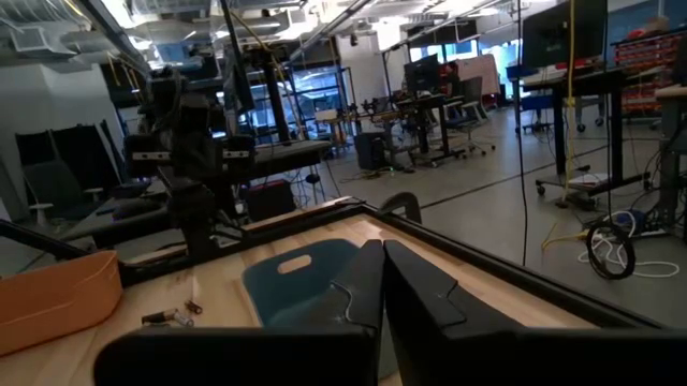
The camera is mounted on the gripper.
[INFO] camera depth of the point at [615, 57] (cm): 399.1
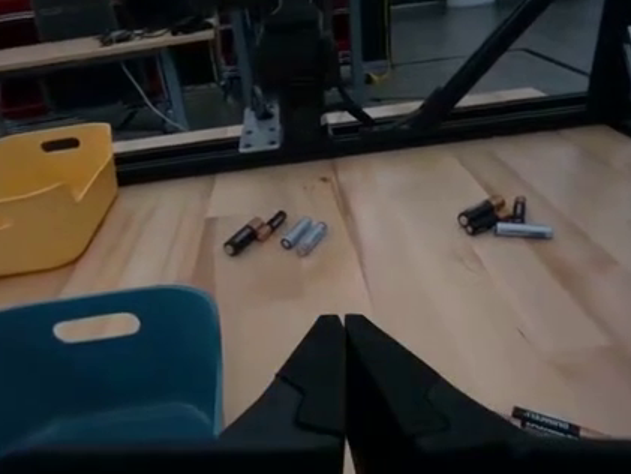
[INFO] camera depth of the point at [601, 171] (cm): 49.2
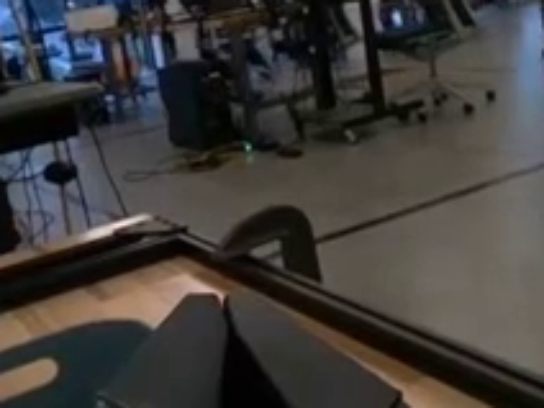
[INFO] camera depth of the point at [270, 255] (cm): 77.9
